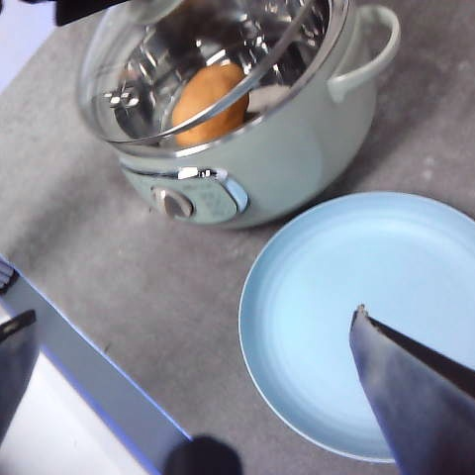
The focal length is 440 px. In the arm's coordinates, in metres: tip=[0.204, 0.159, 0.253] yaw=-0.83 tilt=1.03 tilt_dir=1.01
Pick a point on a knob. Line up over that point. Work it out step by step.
Knob: at (172, 203)
Spot straight below the gripper: (326, 446)
Gap right in the picture ≈ -0.087 m
Gap up in the picture ≈ 0.182 m
Picture right, in the arm's axes = (cos(yaw), sin(yaw)) = (cos(-0.83), sin(-0.83)) = (0.675, -0.738)
Picture up, in the arm's axes = (-sin(yaw), cos(yaw)) = (0.738, 0.675)
Move = gap right × picture right + gap up × picture up = -0.087 × (0.675, -0.738) + 0.182 × (0.738, 0.675) = (0.076, 0.187) m
Goal = tip + move = (0.204, 0.159) + (0.076, 0.187) = (0.280, 0.346) m
Length of the move = √(0.076² + 0.187²) = 0.202 m
Already lined up (within 0.02 m)? 0.202 ≥ 0.02, so no
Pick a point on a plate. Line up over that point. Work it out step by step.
Plate: at (401, 254)
Spot straight below the gripper: (326, 446)
Gap right in the picture ≈ 0.079 m
Gap up in the picture ≈ 0.137 m
Picture right, in the arm's axes = (cos(yaw), sin(yaw)) = (cos(-0.83), sin(-0.83)) = (0.675, -0.738)
Picture up, in the arm's axes = (-sin(yaw), cos(yaw)) = (0.738, 0.675)
Move = gap right × picture right + gap up × picture up = 0.079 × (0.675, -0.738) + 0.137 × (0.738, 0.675) = (0.154, 0.034) m
Goal = tip + move = (0.204, 0.159) + (0.154, 0.034) = (0.358, 0.193) m
Length of the move = √(0.154² + 0.034²) = 0.158 m
Already lined up (within 0.02 m)? 0.158 ≥ 0.02, so no
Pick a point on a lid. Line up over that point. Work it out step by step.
Lid: at (150, 47)
Spot straight below the gripper: (326, 446)
Gap right in the picture ≈ -0.096 m
Gap up in the picture ≈ 0.350 m
Picture right, in the arm's axes = (cos(yaw), sin(yaw)) = (cos(-0.83), sin(-0.83)) = (0.675, -0.738)
Picture up, in the arm's axes = (-sin(yaw), cos(yaw)) = (0.738, 0.675)
Move = gap right × picture right + gap up × picture up = -0.096 × (0.675, -0.738) + 0.350 × (0.738, 0.675) = (0.193, 0.307) m
Goal = tip + move = (0.204, 0.159) + (0.193, 0.307) = (0.397, 0.466) m
Length of the move = √(0.193² + 0.307²) = 0.363 m
Already lined up (within 0.02 m)? 0.363 ≥ 0.02, so no
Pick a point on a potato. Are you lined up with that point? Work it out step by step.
Potato: at (214, 79)
Spot straight below the gripper: (326, 446)
Gap right in the picture ≈ -0.036 m
Gap up in the picture ≈ 0.286 m
Picture right, in the arm's axes = (cos(yaw), sin(yaw)) = (cos(-0.83), sin(-0.83)) = (0.675, -0.738)
Picture up, in the arm's axes = (-sin(yaw), cos(yaw)) = (0.738, 0.675)
Move = gap right × picture right + gap up × picture up = -0.036 × (0.675, -0.738) + 0.286 × (0.738, 0.675) = (0.187, 0.220) m
Goal = tip + move = (0.204, 0.159) + (0.187, 0.220) = (0.391, 0.379) m
Length of the move = √(0.187² + 0.220²) = 0.289 m
Lined up (within 0.02 m)? 0.289 ≥ 0.02, so no
